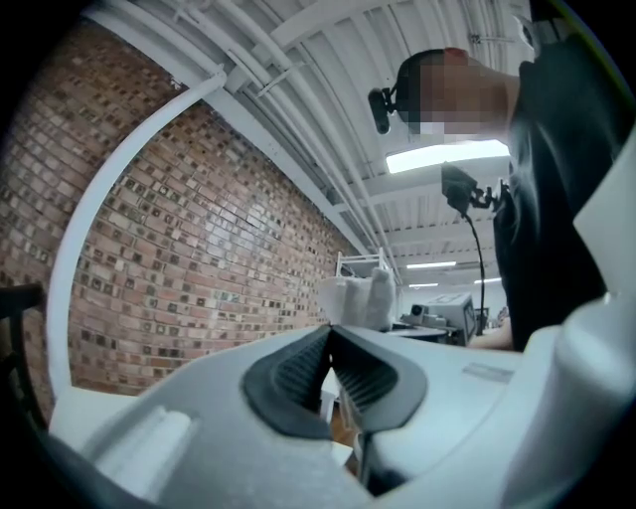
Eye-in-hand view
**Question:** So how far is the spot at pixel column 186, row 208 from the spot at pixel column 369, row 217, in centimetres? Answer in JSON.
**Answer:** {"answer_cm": 259.9}

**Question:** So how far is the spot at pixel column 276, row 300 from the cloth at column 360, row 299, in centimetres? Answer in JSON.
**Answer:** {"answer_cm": 117.6}

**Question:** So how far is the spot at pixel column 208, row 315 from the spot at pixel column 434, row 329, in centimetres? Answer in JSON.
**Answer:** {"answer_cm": 101.5}

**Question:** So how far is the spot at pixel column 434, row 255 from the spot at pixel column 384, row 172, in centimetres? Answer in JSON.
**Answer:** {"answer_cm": 337.8}

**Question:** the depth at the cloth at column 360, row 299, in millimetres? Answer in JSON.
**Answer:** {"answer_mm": 128}

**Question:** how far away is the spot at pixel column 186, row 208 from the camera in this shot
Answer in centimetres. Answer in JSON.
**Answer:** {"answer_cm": 64.8}

